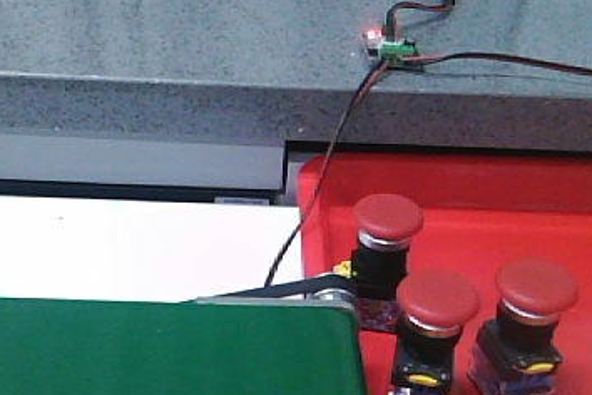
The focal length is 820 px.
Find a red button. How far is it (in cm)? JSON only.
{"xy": [435, 297], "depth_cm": 38.5}
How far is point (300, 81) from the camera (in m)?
0.518
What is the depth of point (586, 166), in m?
0.547
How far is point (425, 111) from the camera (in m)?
0.516
